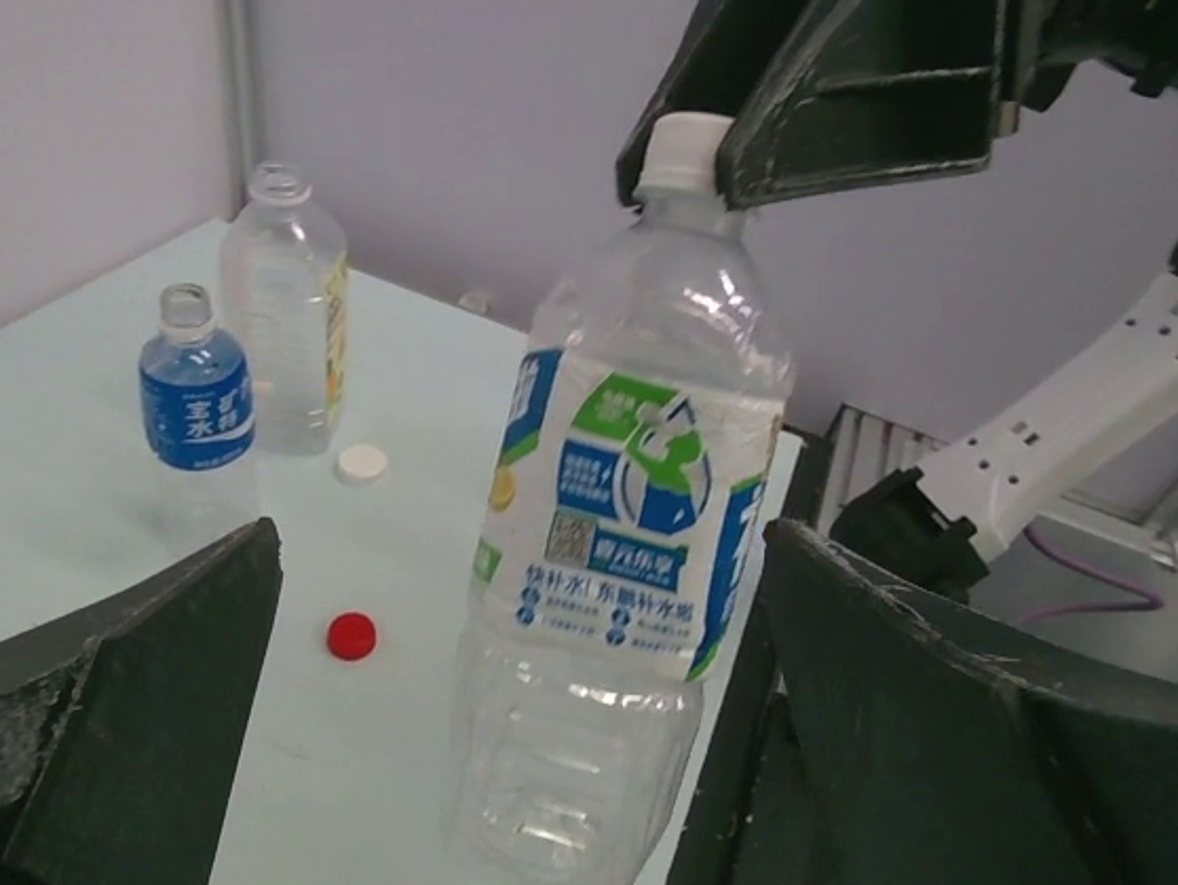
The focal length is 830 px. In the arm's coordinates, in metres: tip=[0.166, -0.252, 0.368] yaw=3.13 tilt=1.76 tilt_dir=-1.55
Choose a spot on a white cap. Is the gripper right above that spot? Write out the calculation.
White cap: at (682, 144)
Where the gripper would land: (476, 765)
Offset right in the picture: about 0.032 m
Offset up in the picture: about 0.088 m
Picture right, in the arm's axes = (cos(yaw), sin(yaw)) = (cos(3.13), sin(3.13)) = (-1.000, 0.012)
Picture up, in the arm's axes = (-sin(yaw), cos(yaw)) = (-0.012, -1.000)
Move = offset right * picture right + offset up * picture up = 0.032 * (-1.000, 0.012) + 0.088 * (-0.012, -1.000) = (-0.033, -0.088) m
Goal = tip + move = (0.166, -0.252) + (-0.033, -0.088) = (0.133, -0.340) m
Distance to move = sqrt((-0.033)^2 + (-0.088)^2) = 0.094 m
Lined up (within 0.02 m)? 0.094 >= 0.02, so no
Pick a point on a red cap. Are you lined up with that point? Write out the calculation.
Red cap: at (349, 638)
Where the gripper would land: (476, 765)
Offset right in the picture: about -0.070 m
Offset up in the picture: about 0.235 m
Picture right, in the arm's axes = (cos(yaw), sin(yaw)) = (cos(3.13), sin(3.13)) = (-1.000, 0.012)
Picture up, in the arm's axes = (-sin(yaw), cos(yaw)) = (-0.012, -1.000)
Move = offset right * picture right + offset up * picture up = -0.070 * (-1.000, 0.012) + 0.235 * (-0.012, -1.000) = (0.067, -0.236) m
Goal = tip + move = (0.166, -0.252) + (0.067, -0.236) = (0.233, -0.488) m
Distance to move = sqrt(0.067^2 + (-0.236)^2) = 0.245 m
Lined up (within 0.02 m)? 0.245 >= 0.02, so no
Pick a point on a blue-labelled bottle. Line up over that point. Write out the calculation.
Blue-labelled bottle: at (195, 374)
Where the gripper would land: (476, 765)
Offset right in the picture: about -0.169 m
Offset up in the picture: about 0.294 m
Picture right, in the arm's axes = (cos(yaw), sin(yaw)) = (cos(3.13), sin(3.13)) = (-1.000, 0.012)
Picture up, in the arm's axes = (-sin(yaw), cos(yaw)) = (-0.012, -1.000)
Move = offset right * picture right + offset up * picture up = -0.169 * (-1.000, 0.012) + 0.294 * (-0.012, -1.000) = (0.165, -0.296) m
Goal = tip + move = (0.166, -0.252) + (0.165, -0.296) = (0.331, -0.548) m
Distance to move = sqrt(0.165^2 + (-0.296)^2) = 0.339 m
Already lined up (within 0.02 m)? 0.339 >= 0.02, so no
